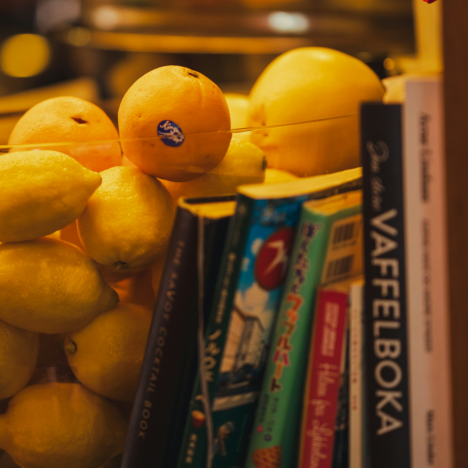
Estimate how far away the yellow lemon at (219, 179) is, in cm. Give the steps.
Opposite edges: (174, 204), (261, 150)
Real span ≈ 6.2 cm
Span in pixels = sqrt((261 - 174)^2 + (204 - 150)^2) = 102 px
Focal length ≈ 2170 px
Depth = focal length * real span / span in pixels = 2170 * 6.2 / 102 = 131.9 cm
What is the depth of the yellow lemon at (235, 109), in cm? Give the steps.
Opposite edges: (235, 93), (241, 128)
Real span ≈ 2.4 cm
Span in pixels = sqrt((241 - 235)^2 + (128 - 93)^2) = 36 px
Depth = focal length * real span / span in pixels = 2170 * 2.4 / 36 = 144.7 cm
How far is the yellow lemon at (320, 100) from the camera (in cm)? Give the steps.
Opposite edges: (249, 95), (383, 95)
Real span ≈ 8.4 cm
Span in pixels = 383 - 249 = 134 px
Depth = focal length * real span / span in pixels = 2170 * 8.4 / 134 = 136.0 cm
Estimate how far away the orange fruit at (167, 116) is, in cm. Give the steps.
Opposite edges: (175, 65), (176, 182)
Real span ≈ 6.9 cm
Span in pixels = sqrt((176 - 175)^2 + (182 - 65)^2) = 117 px
Depth = focal length * real span / span in pixels = 2170 * 6.9 / 117 = 128.0 cm
